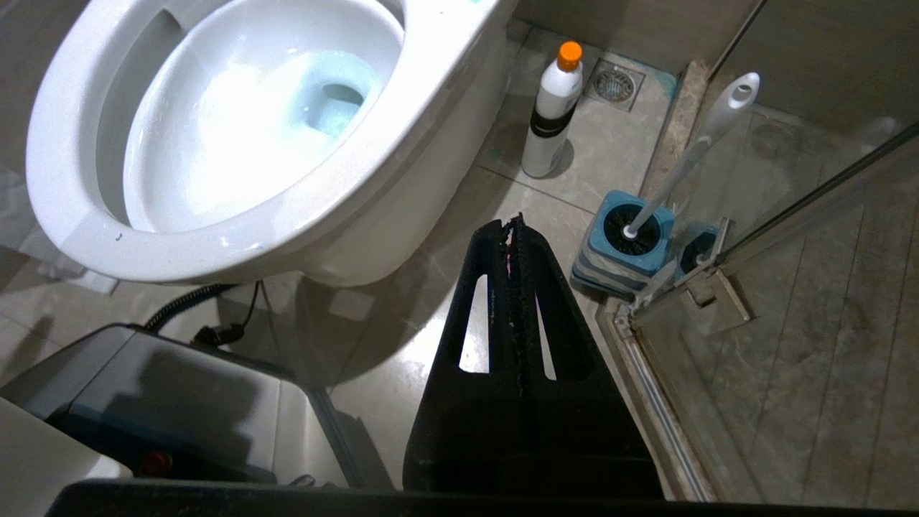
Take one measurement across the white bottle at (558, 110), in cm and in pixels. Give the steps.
True size ≈ 6.0 cm
Opposite edges: (535, 104), (572, 114)
Size in the image = √((572 − 535)² + (114 − 104)²) = 38 px
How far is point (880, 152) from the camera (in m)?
0.264
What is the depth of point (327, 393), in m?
0.735
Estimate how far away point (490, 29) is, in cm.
48.3
